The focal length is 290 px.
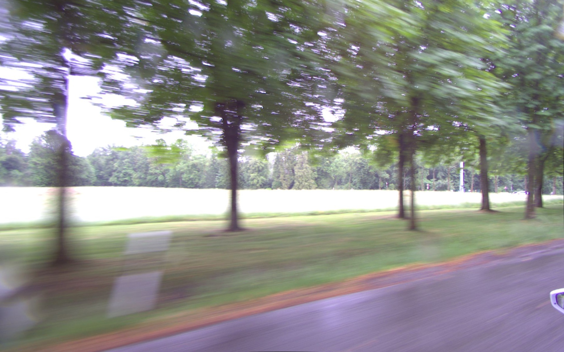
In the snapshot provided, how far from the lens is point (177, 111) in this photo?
14011mm

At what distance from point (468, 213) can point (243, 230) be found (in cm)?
1499

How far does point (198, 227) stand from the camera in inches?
472

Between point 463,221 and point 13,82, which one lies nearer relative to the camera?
point 13,82

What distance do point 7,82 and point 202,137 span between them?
8.20 meters

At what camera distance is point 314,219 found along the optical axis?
51.9 ft

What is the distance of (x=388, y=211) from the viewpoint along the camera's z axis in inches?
808

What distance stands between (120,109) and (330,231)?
8.88 meters

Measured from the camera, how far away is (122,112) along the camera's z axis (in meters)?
11.0

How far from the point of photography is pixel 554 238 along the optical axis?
8.61 meters

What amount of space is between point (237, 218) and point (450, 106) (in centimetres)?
848

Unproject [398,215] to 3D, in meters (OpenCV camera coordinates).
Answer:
(6.62, 2.07, 16.77)

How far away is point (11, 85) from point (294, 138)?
1168 centimetres

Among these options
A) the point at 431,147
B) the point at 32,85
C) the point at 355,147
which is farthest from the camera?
the point at 431,147

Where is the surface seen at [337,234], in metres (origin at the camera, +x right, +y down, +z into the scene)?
(1.71, 1.75, 9.29)

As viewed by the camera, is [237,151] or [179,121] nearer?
[237,151]

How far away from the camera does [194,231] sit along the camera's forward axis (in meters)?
10.8

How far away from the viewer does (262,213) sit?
18.8m

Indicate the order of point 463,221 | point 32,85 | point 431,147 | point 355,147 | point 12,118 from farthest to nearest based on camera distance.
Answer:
point 431,147, point 355,147, point 463,221, point 12,118, point 32,85

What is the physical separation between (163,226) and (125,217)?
4.26 m

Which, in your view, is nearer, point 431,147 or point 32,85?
point 32,85

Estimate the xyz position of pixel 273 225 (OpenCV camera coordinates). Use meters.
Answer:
(-0.45, 1.98, 12.61)

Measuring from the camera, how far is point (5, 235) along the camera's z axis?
418 inches
